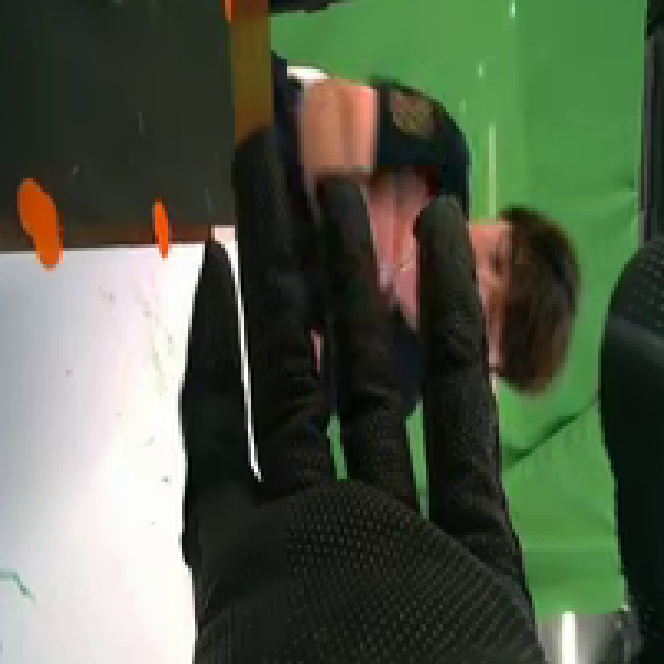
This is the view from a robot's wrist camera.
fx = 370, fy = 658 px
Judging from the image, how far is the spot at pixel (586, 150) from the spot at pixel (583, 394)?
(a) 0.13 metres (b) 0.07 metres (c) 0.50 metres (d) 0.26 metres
c
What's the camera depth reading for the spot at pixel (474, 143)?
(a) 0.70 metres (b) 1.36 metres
b
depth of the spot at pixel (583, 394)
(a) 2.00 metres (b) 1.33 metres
b
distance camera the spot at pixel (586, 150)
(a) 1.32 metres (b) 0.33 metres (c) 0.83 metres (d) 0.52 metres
a
